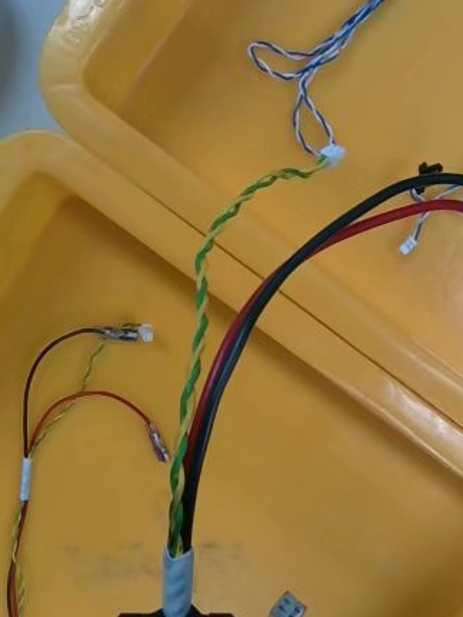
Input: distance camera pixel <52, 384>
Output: roughly 27.4 cm
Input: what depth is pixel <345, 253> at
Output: roughly 27.7 cm
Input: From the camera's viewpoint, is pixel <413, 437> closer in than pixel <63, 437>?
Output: yes
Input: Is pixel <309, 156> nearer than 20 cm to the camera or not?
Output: no
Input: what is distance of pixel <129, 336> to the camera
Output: roughly 26.9 cm
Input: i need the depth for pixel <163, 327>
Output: roughly 27.5 cm
